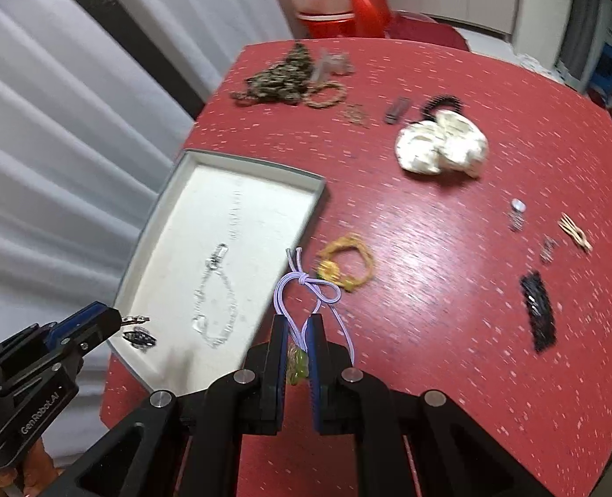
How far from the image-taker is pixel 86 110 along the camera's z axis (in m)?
0.309

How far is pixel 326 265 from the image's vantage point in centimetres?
25.9

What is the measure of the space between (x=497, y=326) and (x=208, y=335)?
29.8cm

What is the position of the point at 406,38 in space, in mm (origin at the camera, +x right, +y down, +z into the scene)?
(349, -714, 667)

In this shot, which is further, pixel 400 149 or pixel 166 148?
pixel 166 148

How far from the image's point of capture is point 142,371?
0.884ft

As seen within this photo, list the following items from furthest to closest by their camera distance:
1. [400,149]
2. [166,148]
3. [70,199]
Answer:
1. [166,148]
2. [70,199]
3. [400,149]

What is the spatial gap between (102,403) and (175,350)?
213 mm

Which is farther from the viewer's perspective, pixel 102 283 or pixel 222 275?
pixel 102 283

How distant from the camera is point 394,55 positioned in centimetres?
33.5

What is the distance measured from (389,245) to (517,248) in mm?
142

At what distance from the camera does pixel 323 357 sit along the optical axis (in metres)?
0.084

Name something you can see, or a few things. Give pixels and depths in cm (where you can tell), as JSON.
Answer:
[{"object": "pale knotted pin", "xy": [576, 230]}, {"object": "red counter", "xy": [457, 307], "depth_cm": 22.1}, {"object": "yellow woven bracelet", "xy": [346, 263]}, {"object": "lilac cord", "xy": [302, 292]}, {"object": "cream scrunchie", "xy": [441, 149], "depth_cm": 22.1}, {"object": "black coil tie", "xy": [441, 102]}]

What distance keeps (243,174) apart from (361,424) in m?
0.315

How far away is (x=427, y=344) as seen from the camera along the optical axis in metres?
0.219

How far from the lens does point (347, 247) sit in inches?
10.48

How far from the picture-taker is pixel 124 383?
291 millimetres

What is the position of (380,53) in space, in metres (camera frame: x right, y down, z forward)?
(0.124, -0.315, 0.343)
